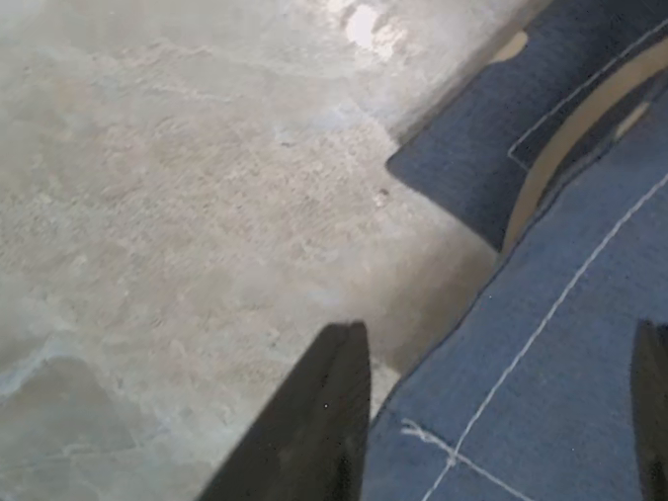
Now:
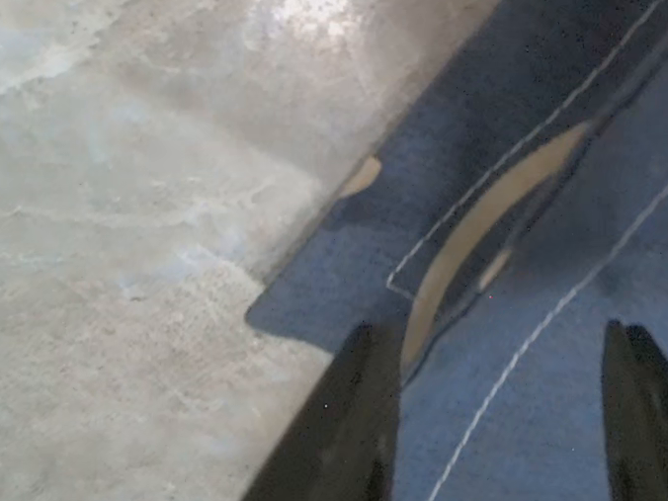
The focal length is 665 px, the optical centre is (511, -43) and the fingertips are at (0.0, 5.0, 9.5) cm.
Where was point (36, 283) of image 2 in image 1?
[201, 119]
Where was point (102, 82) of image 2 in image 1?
out of view
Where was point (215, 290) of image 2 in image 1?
[356, 144]
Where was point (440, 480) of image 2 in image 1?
[534, 333]
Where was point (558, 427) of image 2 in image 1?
[641, 301]
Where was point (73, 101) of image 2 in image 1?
out of view
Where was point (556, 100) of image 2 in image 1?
out of view
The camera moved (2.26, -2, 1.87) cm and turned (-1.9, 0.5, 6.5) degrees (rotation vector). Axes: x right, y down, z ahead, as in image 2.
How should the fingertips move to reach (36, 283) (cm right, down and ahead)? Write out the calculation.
Same point in image 1: (201, 119)
Lens distortion: small
Without the rotation = (201, 119) rotated by (1.9, -0.5, -6.5) degrees = (216, 131)
Parallax in x = 216 - 36 = 180 px
Pixels from centre = 216 - 511 = -295 px
Depth = (focal length * move right - pixels from centre * move ahead) / parallax = (665 * 2.26 - (-295) * 1.87) / 180 = (1502.9 - (-551.65)) / 180 = 2054.55 / 180 = 11.4 cm
Right of the camera: about -8.2 cm
Down from the camera: about 5.2 cm
Offset = (right, down, depth) - fingertips = (-8.2, 5.2, 11.4) - (0.0, 5.0, 9.5) = (-8.2, 0.2, 1.9) cm
Between the fingers? no
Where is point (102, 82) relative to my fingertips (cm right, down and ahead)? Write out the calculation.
Same point in image 1: out of view, so can't triangulate
Depth by eye: about 10.0 cm
Right of the camera = (x - centre x) * depth / focal length = (102 - 511) * 10.0 / 665 = -6.2 cm
Down from the camera = (y - centre y) * depth / focal length = (82 - (-43)) * 10.0 / 665 = 1.9 cm
Offset = (right, down, depth) - fingertips = (-6.2, 1.9, 10.0) - (0.0, 5.0, 9.5) = (-6.2, -3.1, 0.5) cm
Between the fingers? no
